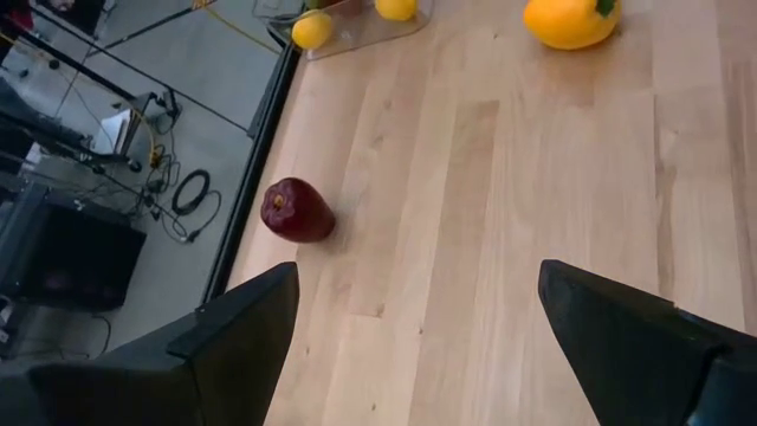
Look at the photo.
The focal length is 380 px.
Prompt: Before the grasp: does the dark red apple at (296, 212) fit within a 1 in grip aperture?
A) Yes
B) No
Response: B)

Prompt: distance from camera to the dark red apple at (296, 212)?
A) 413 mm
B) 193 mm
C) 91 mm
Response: A)

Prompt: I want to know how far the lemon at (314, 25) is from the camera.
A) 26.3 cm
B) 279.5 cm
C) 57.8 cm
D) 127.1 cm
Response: C)

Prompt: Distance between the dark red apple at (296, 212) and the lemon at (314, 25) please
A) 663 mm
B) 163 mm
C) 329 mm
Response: C)

